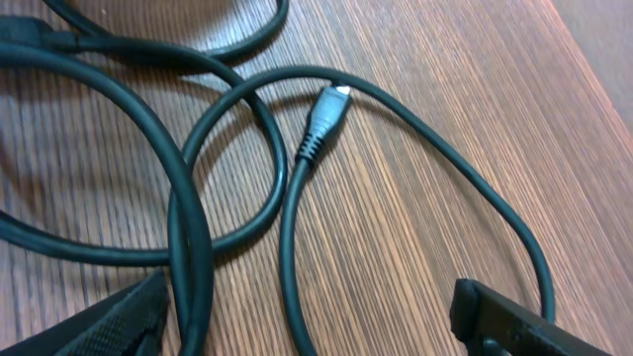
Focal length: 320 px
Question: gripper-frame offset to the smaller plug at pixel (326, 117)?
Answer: 0.2 in to the right, 1.5 in up and 2.4 in forward.

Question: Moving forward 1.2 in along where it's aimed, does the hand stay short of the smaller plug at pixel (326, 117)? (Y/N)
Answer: Y.

